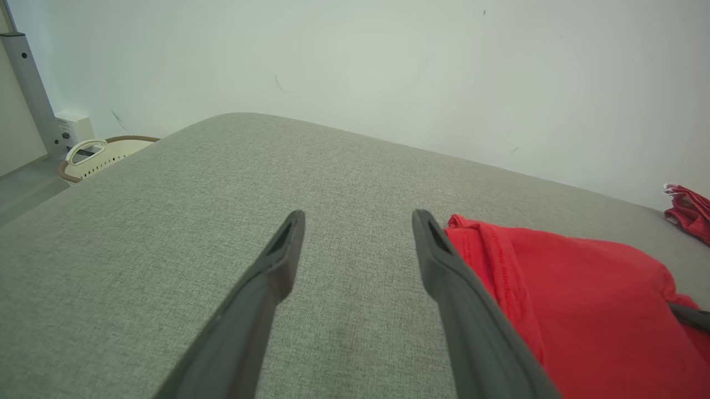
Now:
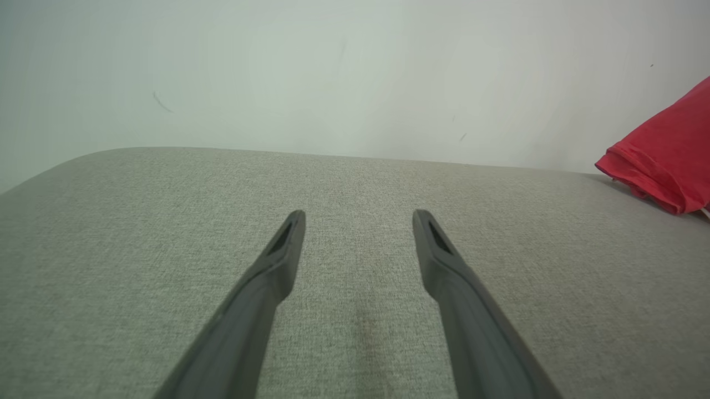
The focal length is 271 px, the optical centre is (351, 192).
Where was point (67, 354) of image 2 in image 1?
[268, 208]
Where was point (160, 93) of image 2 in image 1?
[280, 76]
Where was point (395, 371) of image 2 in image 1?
hidden
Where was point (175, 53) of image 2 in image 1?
[298, 48]
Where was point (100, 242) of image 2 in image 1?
[269, 163]
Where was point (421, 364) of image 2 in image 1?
hidden
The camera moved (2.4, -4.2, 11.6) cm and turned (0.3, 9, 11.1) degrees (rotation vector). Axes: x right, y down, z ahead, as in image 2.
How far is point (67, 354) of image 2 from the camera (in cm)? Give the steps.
Match in image 1: (268, 208)
Lens distortion: too large to triangulate
Depth by eye ≈ 11.8 cm
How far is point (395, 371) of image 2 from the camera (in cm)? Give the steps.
Match in image 1: hidden, so can't triangulate
Depth by eye ≈ 12.7 cm
